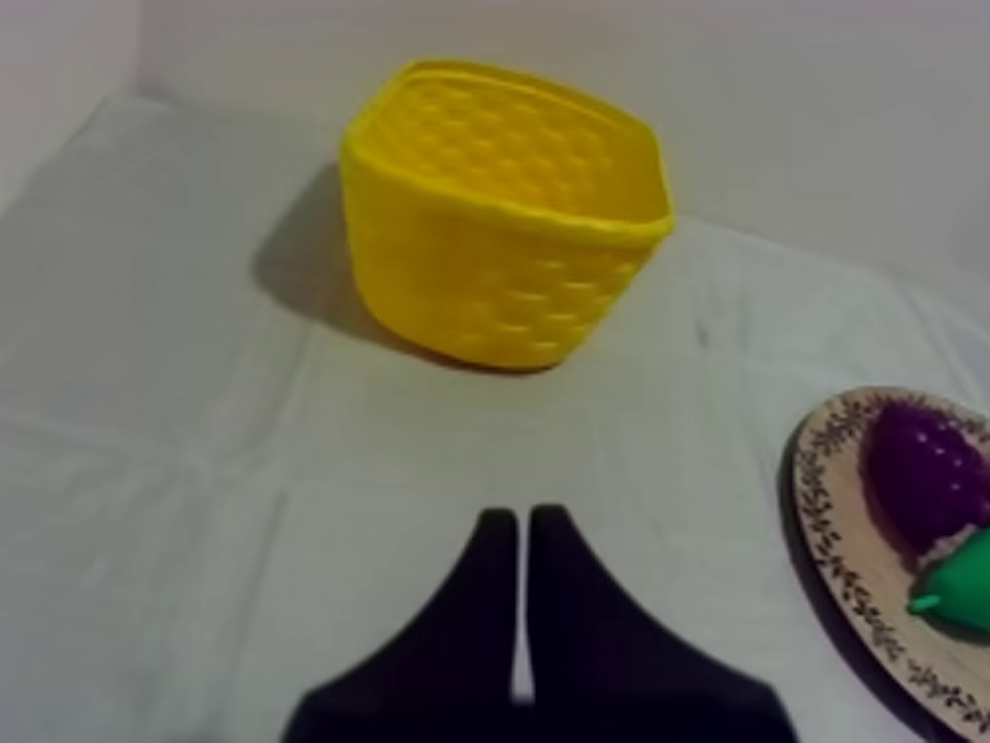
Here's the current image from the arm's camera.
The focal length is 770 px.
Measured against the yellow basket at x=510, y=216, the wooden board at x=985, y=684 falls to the right in the image.
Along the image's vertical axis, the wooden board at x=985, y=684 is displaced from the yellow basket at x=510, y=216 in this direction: down.
